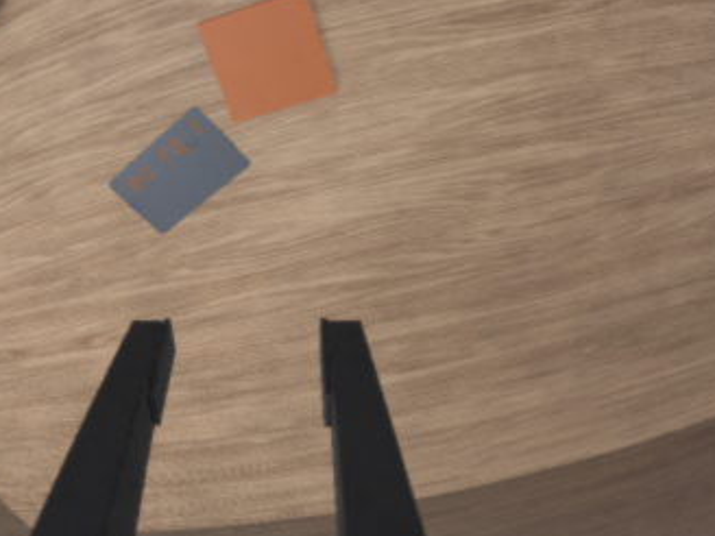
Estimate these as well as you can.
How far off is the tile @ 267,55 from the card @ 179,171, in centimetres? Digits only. 9.8
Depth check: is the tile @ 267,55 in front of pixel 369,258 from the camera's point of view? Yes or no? yes
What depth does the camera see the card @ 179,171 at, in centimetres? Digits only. 36.1
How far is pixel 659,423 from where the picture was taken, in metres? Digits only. 0.587
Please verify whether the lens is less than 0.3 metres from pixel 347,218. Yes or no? no
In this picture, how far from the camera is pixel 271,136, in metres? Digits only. 0.354
